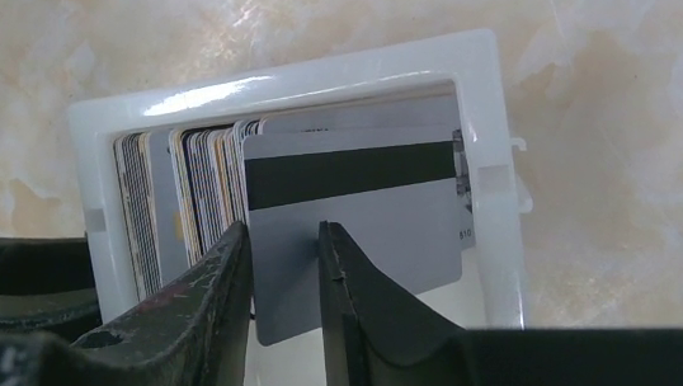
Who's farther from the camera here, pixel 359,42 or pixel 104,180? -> pixel 359,42
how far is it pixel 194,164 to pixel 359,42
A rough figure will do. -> 9cm
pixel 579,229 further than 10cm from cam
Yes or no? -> yes
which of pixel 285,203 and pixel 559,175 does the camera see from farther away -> pixel 559,175
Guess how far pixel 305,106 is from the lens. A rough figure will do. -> 14cm
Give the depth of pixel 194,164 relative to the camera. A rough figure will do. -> 16cm
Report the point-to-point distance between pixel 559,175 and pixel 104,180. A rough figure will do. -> 15cm
